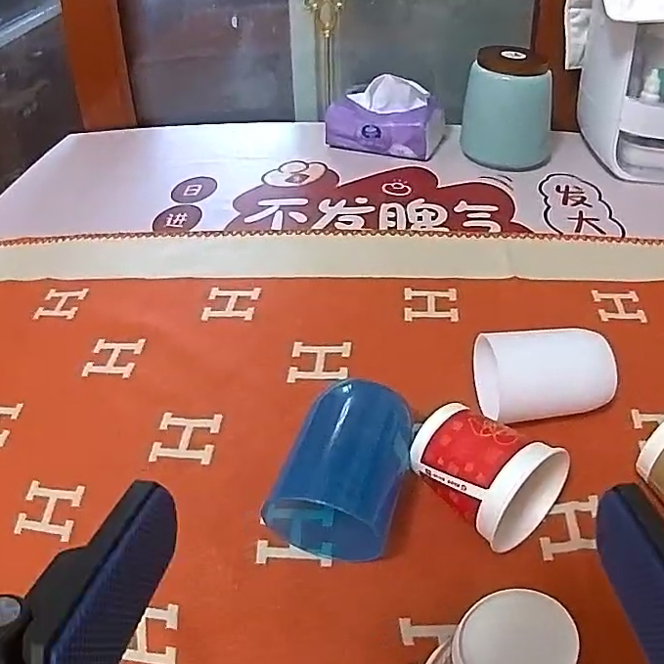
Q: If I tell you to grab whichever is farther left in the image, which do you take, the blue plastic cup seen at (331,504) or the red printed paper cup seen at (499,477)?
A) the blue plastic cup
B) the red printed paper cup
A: A
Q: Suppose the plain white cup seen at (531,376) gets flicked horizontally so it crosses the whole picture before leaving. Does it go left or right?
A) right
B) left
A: B
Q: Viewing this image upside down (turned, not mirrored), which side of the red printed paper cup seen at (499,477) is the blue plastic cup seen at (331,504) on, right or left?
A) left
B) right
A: B
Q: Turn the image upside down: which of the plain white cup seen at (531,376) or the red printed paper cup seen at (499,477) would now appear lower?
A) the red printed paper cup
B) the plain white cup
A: B
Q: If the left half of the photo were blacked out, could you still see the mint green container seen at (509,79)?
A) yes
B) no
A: A
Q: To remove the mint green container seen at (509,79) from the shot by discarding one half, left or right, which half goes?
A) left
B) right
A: B
